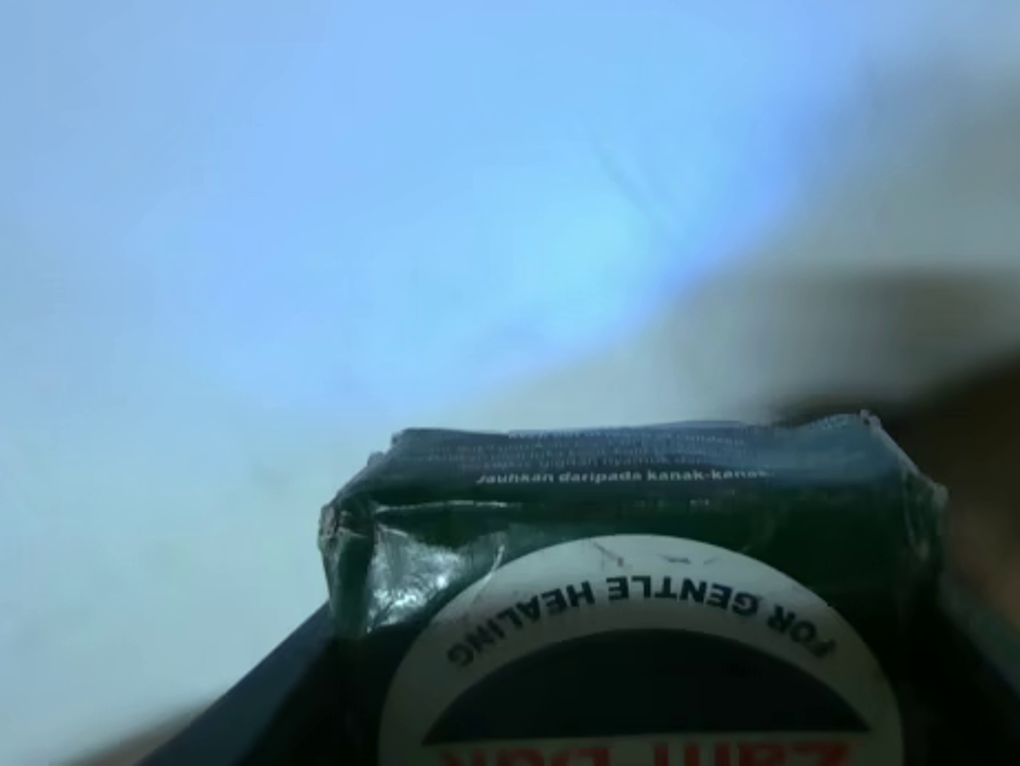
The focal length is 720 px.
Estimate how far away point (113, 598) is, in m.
0.339
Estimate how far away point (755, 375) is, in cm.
25.3
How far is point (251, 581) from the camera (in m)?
0.333
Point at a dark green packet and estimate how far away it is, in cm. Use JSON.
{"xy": [631, 596], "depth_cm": 6.9}
